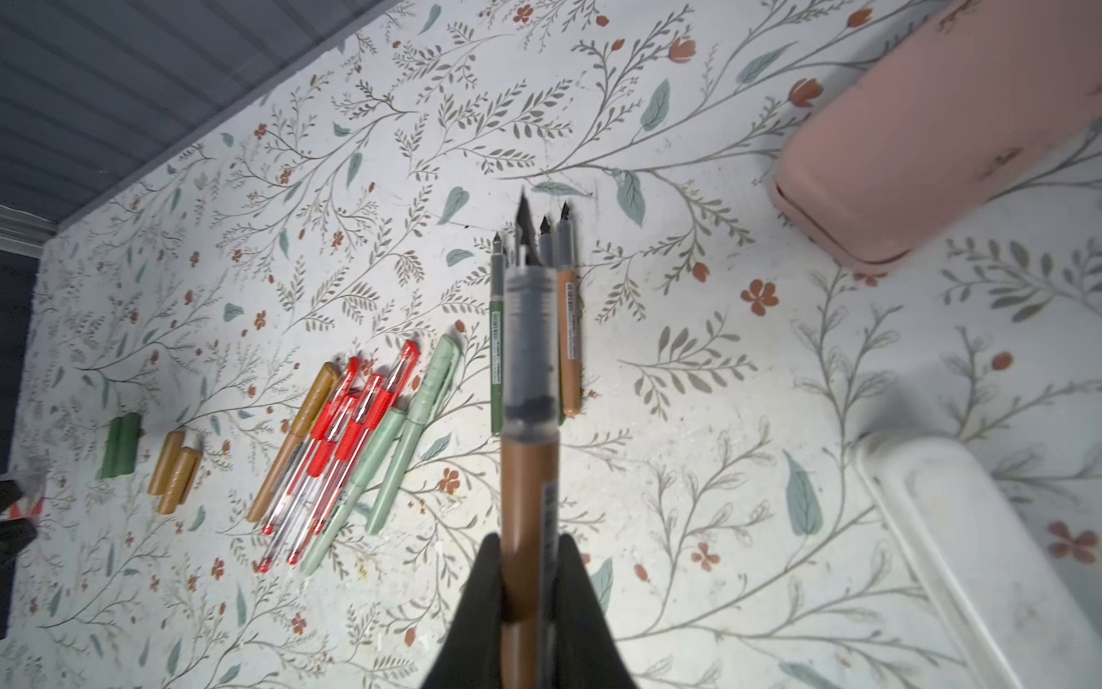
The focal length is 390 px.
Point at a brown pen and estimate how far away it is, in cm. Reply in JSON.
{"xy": [327, 379], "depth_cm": 29.5}
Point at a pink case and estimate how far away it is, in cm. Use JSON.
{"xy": [985, 89], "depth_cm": 15.0}
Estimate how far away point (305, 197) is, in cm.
35.5
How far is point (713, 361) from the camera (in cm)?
20.2
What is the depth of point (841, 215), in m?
0.165
